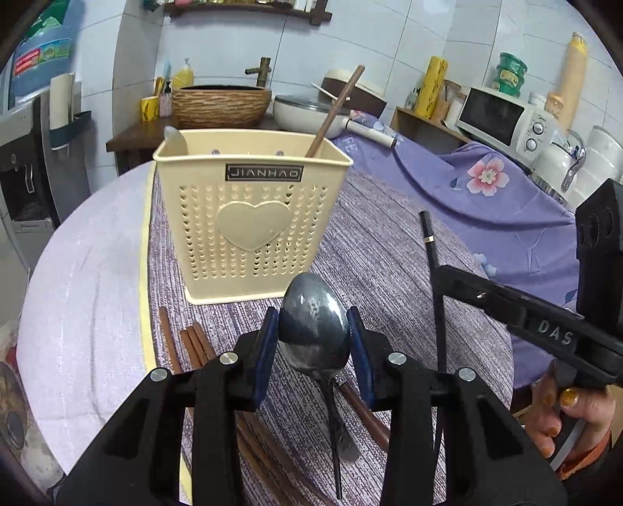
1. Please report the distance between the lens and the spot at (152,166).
approx. 393 mm
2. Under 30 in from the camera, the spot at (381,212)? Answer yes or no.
yes
